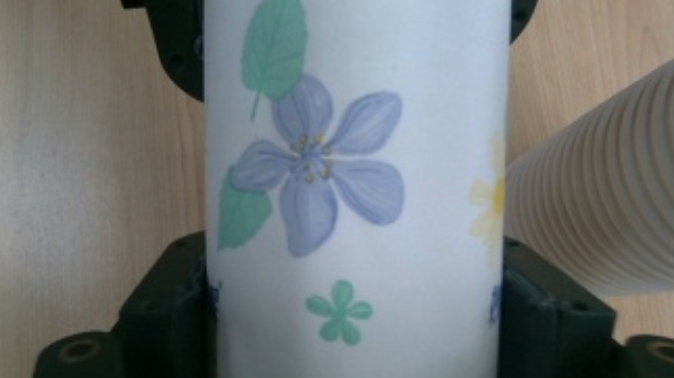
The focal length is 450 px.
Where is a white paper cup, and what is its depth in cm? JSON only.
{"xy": [355, 78], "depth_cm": 6.4}
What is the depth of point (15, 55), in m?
0.21
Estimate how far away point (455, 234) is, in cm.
6.9
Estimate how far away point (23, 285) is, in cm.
18.9
